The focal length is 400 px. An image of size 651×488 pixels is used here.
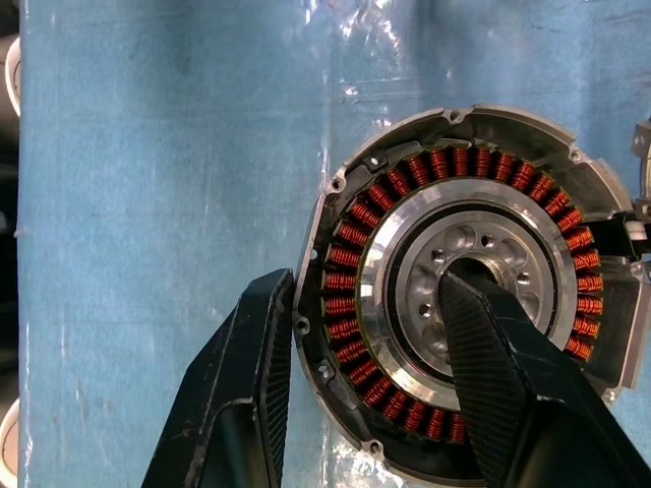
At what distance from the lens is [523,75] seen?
0.441 ft

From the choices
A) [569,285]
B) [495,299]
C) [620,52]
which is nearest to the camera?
[495,299]

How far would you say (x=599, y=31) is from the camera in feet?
0.432

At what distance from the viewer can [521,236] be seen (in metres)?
0.101

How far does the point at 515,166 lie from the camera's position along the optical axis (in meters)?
0.104

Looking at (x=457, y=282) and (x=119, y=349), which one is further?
(x=119, y=349)

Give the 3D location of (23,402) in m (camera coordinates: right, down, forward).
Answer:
(-0.124, 0.065, 0.164)

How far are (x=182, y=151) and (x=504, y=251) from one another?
0.116 m

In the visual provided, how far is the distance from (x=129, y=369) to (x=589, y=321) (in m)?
0.156

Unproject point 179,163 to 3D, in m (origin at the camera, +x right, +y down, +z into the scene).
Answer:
(-0.054, -0.031, 0.151)

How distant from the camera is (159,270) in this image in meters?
0.152

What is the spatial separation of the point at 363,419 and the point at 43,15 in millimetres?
195

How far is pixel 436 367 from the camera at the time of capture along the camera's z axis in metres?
0.101

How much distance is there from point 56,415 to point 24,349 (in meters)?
0.030

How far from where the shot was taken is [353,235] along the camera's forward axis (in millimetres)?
105

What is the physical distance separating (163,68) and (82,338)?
4.35 inches

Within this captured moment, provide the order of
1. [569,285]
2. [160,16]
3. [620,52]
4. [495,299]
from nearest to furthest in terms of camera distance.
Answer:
[495,299] < [569,285] < [620,52] < [160,16]

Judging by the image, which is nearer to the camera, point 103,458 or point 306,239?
point 306,239

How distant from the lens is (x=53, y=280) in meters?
0.160

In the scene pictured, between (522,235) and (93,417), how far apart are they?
169 millimetres

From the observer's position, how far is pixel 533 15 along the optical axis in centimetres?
13.4

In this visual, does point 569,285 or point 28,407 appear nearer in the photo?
point 569,285

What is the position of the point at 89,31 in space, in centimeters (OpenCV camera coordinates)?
(-9.2, -8.5, 15.7)
